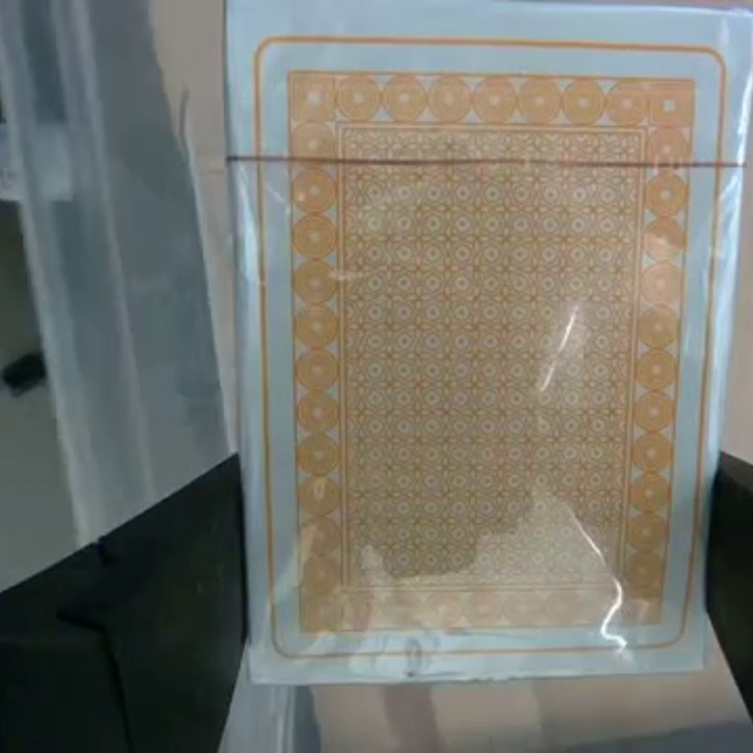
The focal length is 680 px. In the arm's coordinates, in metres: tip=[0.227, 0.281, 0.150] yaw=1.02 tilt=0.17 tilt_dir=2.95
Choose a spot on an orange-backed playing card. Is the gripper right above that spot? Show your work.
Orange-backed playing card: pixel (486, 314)
Going straight down, the gripper lands at: (486, 487)
Gap right in the image: about -0.002 m
Gap up in the image: about 0.029 m
Image right, in the arm's axes = (cos(yaw), sin(yaw)) = (cos(1.02), sin(1.02)) = (0.523, 0.852)
Image up, in the arm's axes = (-sin(yaw), cos(yaw)) = (-0.852, 0.523)
Move = gap right * image right + gap up * image up = -0.002 * (0.523, 0.852) + 0.029 * (-0.852, 0.523) = (-0.026, 0.013) m
New position = tip + move = (0.227, 0.281) + (-0.026, 0.013) = (0.201, 0.294) m
Length of the move = sqrt((-0.026)^2 + 0.013^2) = 0.029 m
Lined up (within 0.02 m)? 0.029 >= 0.02, so no
